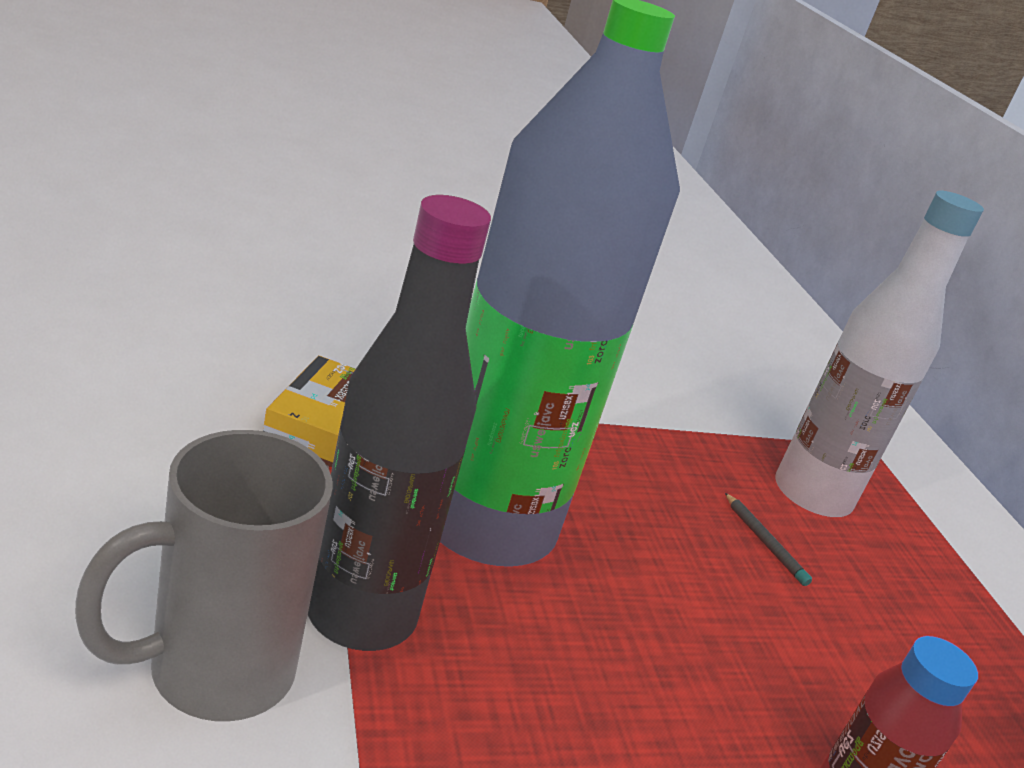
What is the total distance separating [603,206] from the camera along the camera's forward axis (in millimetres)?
487

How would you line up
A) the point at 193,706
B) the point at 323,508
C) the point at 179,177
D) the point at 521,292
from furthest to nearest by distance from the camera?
the point at 179,177 > the point at 521,292 > the point at 193,706 > the point at 323,508

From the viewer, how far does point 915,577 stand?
27.43 inches

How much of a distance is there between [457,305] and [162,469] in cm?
25.7

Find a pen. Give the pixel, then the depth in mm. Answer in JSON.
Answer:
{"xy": [770, 541], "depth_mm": 679}

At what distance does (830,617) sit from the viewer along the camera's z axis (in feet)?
2.095

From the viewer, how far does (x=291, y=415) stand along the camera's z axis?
0.633m

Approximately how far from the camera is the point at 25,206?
830mm

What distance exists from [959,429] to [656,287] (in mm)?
446

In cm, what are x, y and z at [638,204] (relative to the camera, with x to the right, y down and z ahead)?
(6.0, -8.5, 49.0)

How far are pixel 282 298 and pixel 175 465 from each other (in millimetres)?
388

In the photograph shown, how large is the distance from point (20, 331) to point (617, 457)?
411 mm

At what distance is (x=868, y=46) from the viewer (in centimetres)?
141.7

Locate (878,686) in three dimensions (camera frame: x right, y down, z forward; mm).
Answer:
(173, 143, 489)

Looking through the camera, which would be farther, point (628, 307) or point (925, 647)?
point (628, 307)

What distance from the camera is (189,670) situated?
17.90 inches

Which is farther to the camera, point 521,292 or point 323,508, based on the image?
point 521,292

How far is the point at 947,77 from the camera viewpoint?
444.7cm
